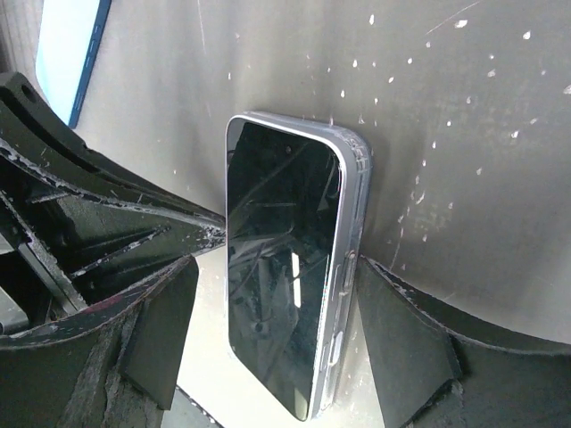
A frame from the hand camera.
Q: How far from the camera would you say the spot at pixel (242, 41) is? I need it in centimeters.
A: 16.5
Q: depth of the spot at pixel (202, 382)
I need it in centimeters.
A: 27.1
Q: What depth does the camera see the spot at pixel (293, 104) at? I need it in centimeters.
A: 15.4
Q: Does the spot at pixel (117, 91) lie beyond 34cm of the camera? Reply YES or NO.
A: NO
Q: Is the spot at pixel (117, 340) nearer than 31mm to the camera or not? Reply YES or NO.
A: NO
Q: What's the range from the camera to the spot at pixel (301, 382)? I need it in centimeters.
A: 16.4
